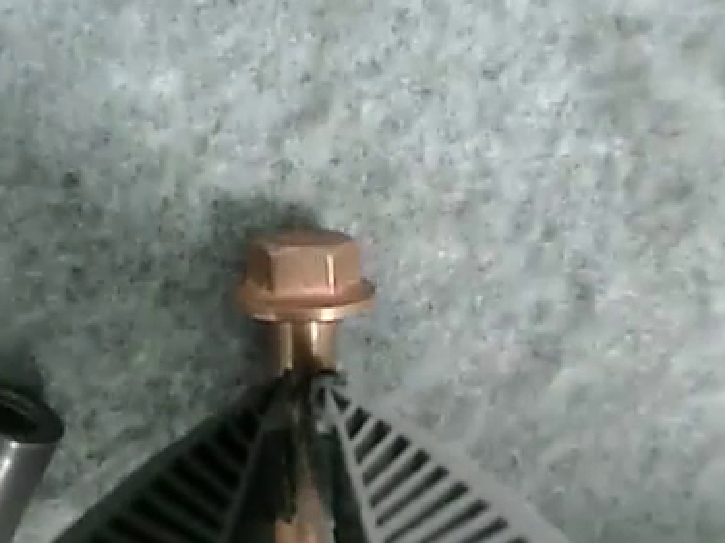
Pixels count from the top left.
(1) How far is it from the surface at <536, 462> over to the copper bolt at <302, 285>, in mm?
Solution: 44 mm
(2) I want to know how far the surface at <86, 257> is from the camera. Use mm.
Solution: 114 mm
(3) Is the surface at <350, 458> nearer to the point the photo was taken from than the surface at <536, 462>? (yes/no)
Solution: yes
(4) Please tell me the depth of the copper bolt at <302, 285> as seen from the camera. Use mm.
Solution: 107 mm
(5) Which one is deeper in the image, the surface at <435, 538> or the surface at <173, 329>?
Solution: the surface at <173, 329>
(6) Estimate the camera's range to the surface at <341, 232>. Use mm.
Solution: 112 mm
(7) I'd like the distance from the camera to the surface at <163, 62>. Use mm.
Solution: 108 mm
